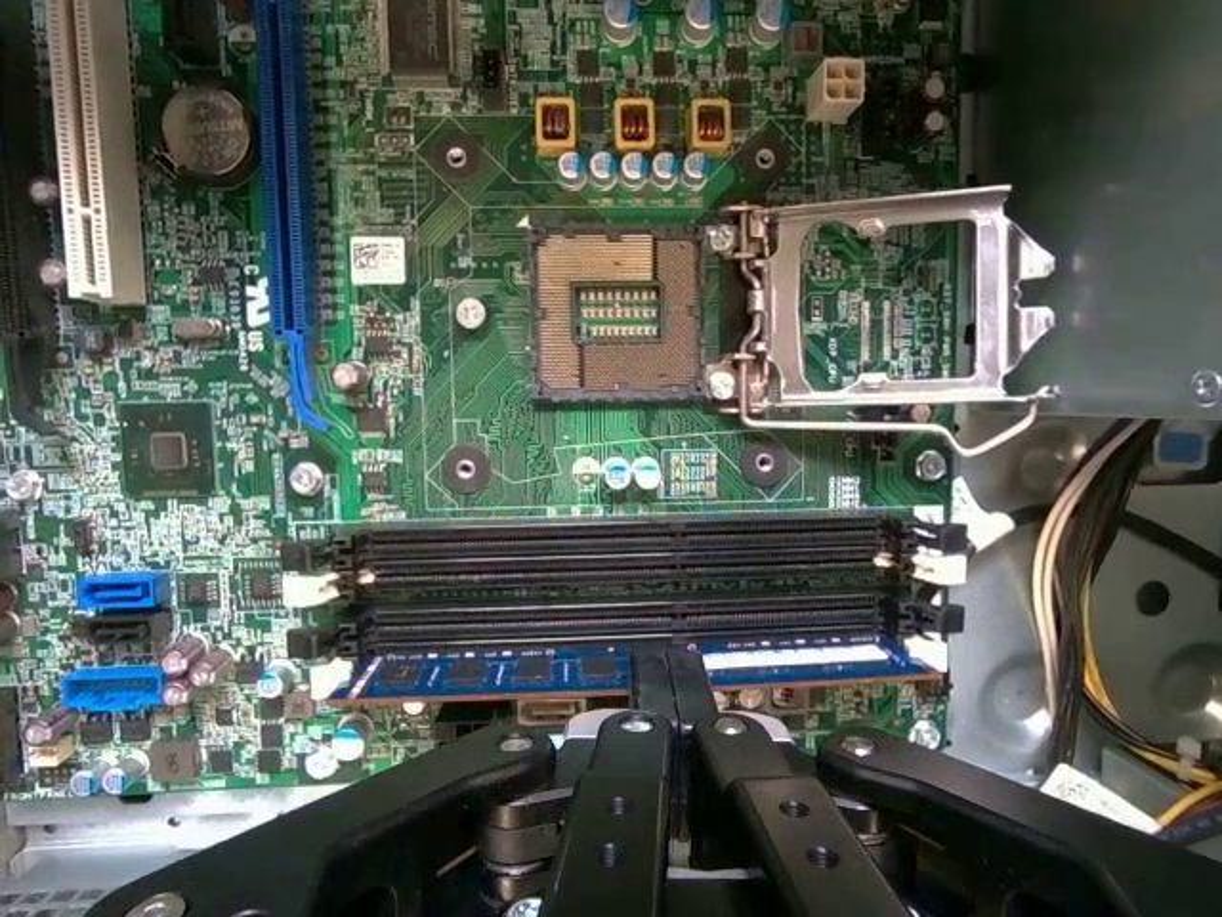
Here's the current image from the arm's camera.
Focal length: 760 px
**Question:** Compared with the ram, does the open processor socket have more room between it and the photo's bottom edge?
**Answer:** Yes

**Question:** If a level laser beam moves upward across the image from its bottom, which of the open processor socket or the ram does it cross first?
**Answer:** The ram

